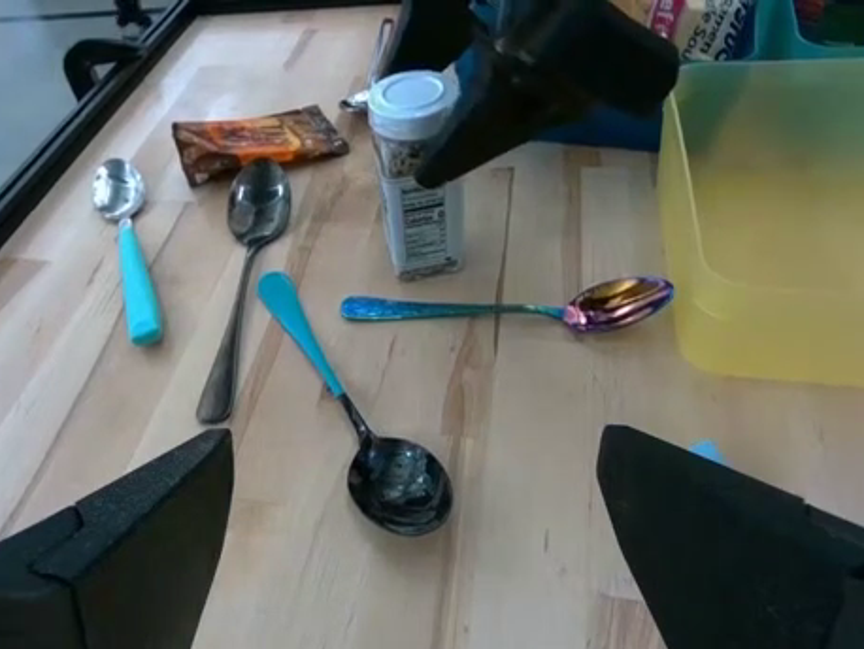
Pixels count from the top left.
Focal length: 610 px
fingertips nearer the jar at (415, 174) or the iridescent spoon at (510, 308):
The jar
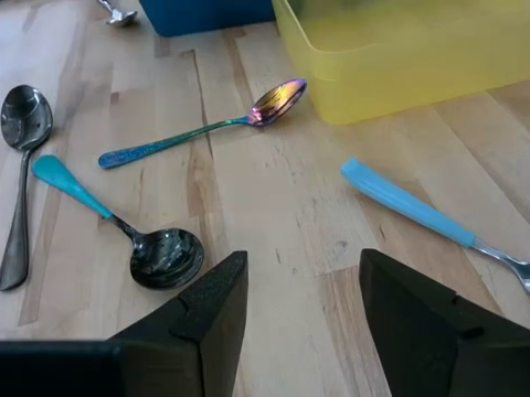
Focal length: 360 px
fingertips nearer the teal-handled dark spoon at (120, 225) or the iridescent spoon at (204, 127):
The teal-handled dark spoon
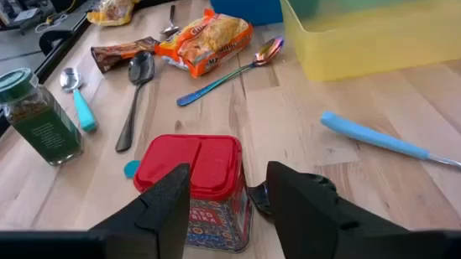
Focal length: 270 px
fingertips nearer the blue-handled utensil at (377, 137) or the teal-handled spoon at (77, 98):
The blue-handled utensil
